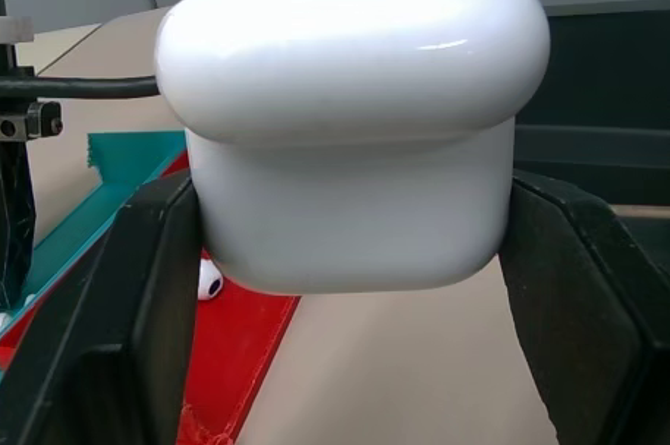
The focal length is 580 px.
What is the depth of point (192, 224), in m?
0.090
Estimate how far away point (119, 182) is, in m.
0.327
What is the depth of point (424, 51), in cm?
6.8
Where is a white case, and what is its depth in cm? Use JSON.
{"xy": [351, 135], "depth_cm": 7.4}
